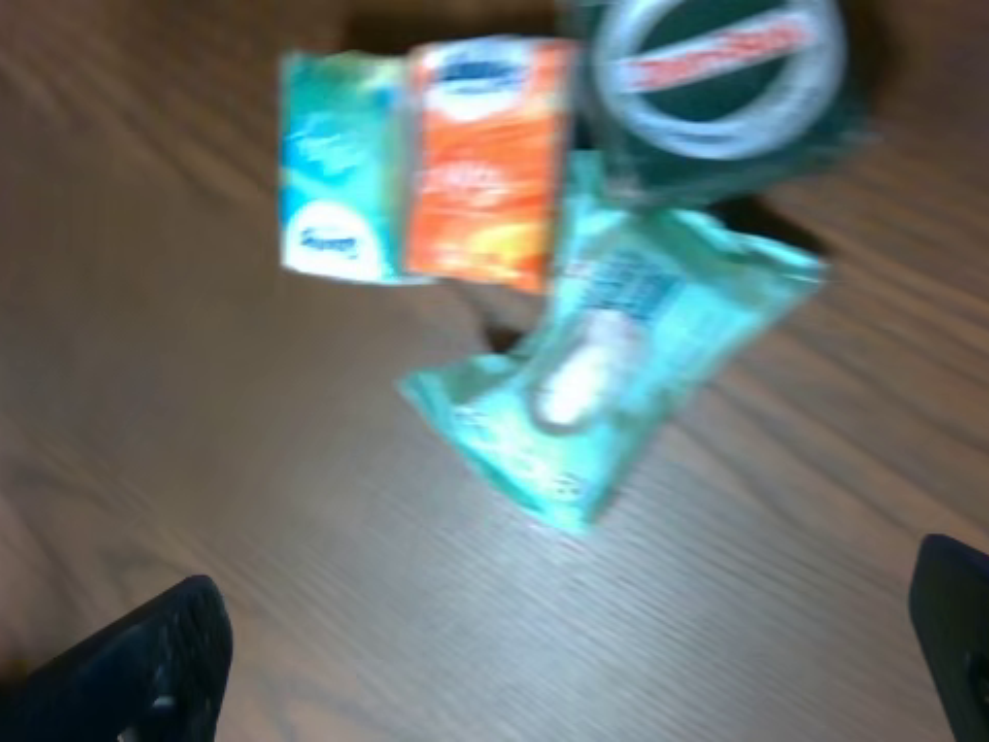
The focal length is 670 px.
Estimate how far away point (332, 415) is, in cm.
28.4
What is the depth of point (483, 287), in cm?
24.6
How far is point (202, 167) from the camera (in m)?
0.282
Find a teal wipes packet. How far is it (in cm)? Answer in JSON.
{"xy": [345, 116], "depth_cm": 21.5}
